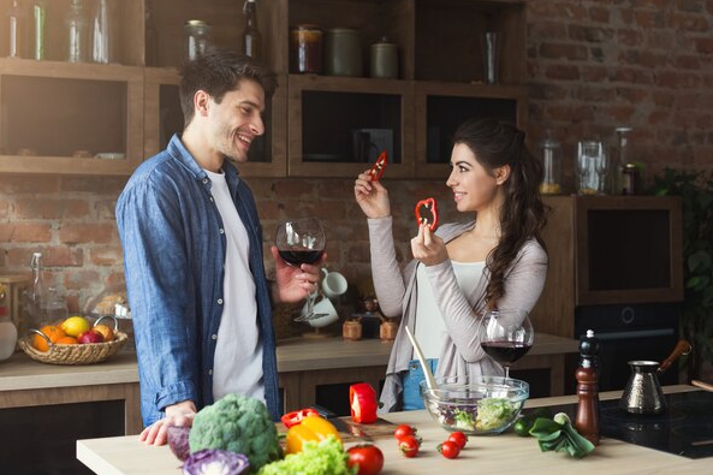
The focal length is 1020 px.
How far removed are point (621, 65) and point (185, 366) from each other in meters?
3.53

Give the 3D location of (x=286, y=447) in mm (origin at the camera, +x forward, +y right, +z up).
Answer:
(2032, -139, -419)

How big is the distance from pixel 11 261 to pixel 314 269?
167 centimetres

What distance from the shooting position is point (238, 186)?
3058 mm

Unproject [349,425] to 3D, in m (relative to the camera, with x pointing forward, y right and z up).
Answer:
(2.40, -0.02, -0.44)

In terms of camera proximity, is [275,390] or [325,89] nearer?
[275,390]

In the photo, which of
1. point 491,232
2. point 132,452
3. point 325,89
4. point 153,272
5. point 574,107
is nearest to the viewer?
point 132,452

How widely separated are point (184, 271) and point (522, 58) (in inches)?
96.1

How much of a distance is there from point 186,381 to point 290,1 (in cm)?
244

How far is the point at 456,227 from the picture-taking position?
3568mm

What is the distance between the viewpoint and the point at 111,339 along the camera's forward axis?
12.0ft

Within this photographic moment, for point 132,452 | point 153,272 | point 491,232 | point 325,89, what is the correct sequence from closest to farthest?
1. point 132,452
2. point 153,272
3. point 491,232
4. point 325,89

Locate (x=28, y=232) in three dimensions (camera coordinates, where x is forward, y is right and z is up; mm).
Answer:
(4065, -1305, 19)

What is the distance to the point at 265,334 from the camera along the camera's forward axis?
115 inches

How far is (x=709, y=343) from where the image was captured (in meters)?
4.84

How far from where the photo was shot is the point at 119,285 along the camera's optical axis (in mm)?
4134

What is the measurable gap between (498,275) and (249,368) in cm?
84

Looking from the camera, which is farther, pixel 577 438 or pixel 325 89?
pixel 325 89

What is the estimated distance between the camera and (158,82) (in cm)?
389

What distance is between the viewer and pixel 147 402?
264 cm

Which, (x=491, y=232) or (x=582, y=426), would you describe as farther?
(x=491, y=232)

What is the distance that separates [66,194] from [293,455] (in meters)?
2.61

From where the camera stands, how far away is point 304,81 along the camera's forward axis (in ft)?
13.6
